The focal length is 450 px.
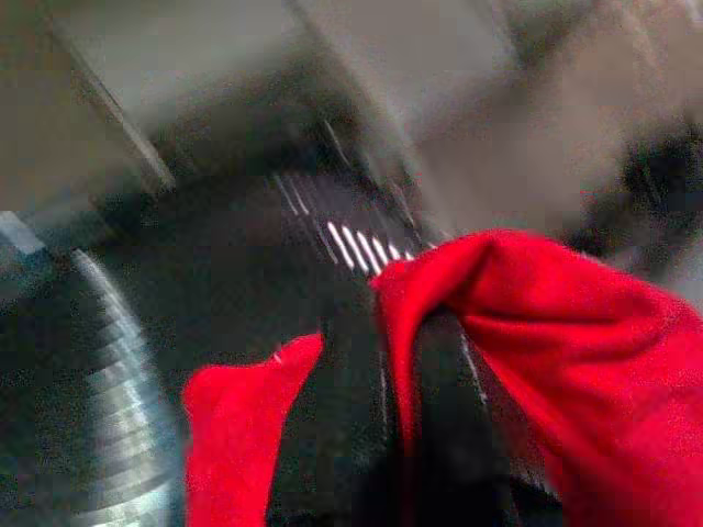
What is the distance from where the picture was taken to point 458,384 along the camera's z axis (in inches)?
2.47

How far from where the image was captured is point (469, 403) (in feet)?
0.20

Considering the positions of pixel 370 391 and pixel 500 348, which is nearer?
pixel 370 391

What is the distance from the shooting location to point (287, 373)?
11.1cm

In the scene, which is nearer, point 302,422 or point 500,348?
point 302,422

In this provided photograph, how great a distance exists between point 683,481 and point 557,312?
3.0 cm

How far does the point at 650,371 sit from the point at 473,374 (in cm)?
3.3

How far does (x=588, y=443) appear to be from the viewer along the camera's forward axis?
7.5cm

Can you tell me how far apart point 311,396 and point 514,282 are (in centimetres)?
4.3

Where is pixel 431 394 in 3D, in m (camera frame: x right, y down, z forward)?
(0.011, 0.019, 0.064)

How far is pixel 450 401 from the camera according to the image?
0.06m

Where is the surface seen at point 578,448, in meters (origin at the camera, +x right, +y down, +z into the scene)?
(0.038, 0.032, 0.075)

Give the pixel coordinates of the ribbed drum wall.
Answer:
(104, 373)

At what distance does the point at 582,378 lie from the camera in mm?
76

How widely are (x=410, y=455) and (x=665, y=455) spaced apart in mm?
39

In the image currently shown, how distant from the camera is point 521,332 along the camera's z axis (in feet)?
0.27

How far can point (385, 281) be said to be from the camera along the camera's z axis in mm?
92
